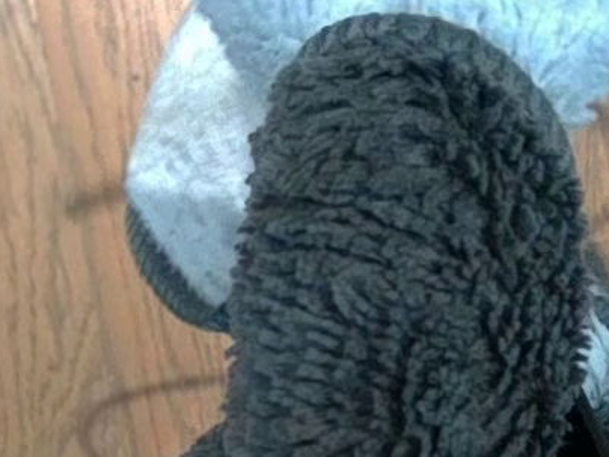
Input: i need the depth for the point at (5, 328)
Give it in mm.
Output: 516
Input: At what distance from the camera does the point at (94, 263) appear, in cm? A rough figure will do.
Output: 50
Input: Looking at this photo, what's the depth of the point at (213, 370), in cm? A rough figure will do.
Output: 52
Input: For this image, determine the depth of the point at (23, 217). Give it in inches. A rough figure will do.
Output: 20
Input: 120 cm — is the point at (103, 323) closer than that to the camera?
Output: Yes.
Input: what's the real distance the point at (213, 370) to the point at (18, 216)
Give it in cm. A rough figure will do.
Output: 13
